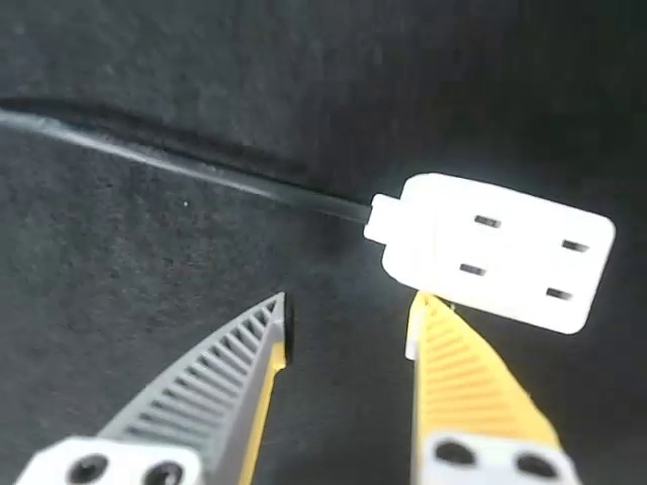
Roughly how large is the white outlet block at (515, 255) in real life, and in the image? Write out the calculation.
Real span: about 5.9 cm
Edges: (371, 214), (599, 279)
Apparent span = sqrt((599 - 371)^2 + (279 - 214)^2) = 237 px
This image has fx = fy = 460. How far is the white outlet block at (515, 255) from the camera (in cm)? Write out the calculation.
Depth = focal length * real span / apparent span = 460 * 5.9 / 237 = 11.5 cm
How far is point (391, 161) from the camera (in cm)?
12.3
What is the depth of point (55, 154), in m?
0.124
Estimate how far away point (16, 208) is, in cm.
13.3
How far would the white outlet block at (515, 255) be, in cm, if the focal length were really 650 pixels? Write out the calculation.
Depth = focal length * real span / apparent span = 650 * 5.9 / 237 = 16.2 cm
